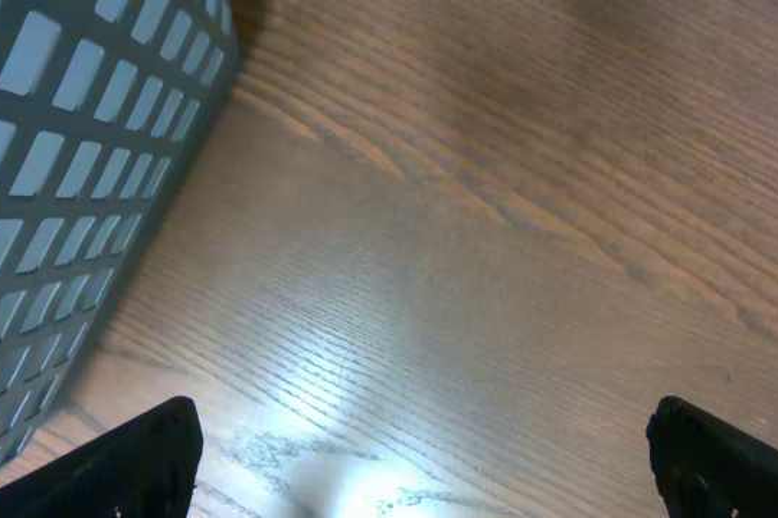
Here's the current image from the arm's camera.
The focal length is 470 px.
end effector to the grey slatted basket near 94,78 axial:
11.8 cm
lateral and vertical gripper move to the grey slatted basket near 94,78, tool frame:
left: 12.3 cm, up: 5.7 cm
